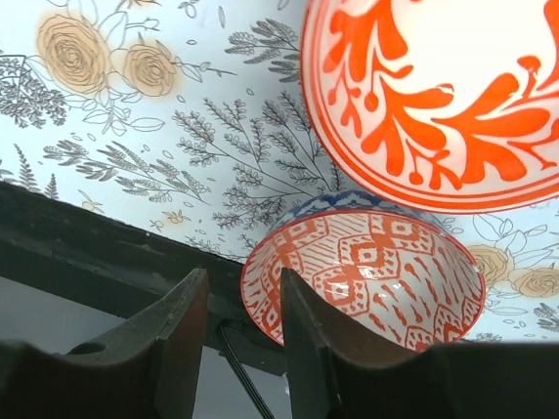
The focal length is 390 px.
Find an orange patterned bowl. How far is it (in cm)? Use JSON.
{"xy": [373, 272], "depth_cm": 21.0}
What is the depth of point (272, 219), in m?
0.24
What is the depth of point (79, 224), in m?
0.28
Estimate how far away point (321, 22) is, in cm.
11.8
